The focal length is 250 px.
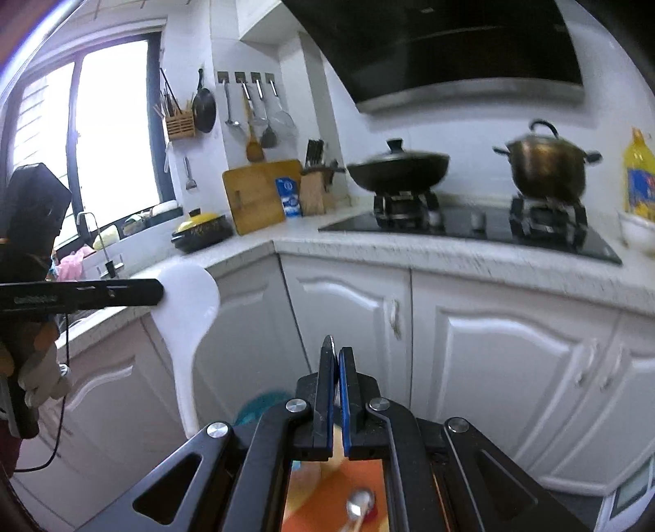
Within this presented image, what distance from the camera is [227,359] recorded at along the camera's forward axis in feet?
2.36

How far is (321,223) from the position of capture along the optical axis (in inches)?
33.52

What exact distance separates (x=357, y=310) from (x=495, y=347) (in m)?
0.36

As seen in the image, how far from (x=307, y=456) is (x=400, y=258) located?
44.3cm

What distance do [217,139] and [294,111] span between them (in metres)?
0.40

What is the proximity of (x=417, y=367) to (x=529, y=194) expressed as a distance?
1.726ft

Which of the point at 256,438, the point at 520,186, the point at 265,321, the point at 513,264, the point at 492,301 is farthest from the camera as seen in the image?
the point at 265,321

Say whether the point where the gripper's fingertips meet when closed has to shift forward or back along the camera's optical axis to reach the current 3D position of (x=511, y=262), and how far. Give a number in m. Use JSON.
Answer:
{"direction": "forward", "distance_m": 0.191}

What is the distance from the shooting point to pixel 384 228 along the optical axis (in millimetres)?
581

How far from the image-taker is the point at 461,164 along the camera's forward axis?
0.77 metres

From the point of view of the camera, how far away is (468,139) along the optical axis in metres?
0.70

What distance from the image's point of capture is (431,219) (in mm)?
515

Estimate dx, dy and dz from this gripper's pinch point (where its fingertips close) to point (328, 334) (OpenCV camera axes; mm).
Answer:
(-3, 101, 659)

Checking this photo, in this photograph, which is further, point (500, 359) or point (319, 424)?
point (500, 359)

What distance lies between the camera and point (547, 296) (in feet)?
1.00

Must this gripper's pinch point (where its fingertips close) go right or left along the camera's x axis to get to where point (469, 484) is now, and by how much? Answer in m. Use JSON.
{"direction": "right", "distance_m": 0.033}

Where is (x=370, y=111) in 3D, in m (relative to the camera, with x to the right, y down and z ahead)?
(0.165, -0.724, 0.828)

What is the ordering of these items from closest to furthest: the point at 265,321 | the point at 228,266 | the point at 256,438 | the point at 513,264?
1. the point at 256,438
2. the point at 513,264
3. the point at 228,266
4. the point at 265,321

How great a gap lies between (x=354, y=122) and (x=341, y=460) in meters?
1.23

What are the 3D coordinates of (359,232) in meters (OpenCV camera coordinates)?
(0.075, -0.144, 0.616)

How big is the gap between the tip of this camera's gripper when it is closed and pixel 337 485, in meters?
0.32

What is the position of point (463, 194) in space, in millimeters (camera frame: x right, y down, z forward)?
(511, -365, 819)

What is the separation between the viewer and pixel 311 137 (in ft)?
3.33

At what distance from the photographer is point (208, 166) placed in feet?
3.18

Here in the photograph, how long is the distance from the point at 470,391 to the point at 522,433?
211 mm

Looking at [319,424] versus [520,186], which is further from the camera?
[520,186]

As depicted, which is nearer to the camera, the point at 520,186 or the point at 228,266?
the point at 520,186
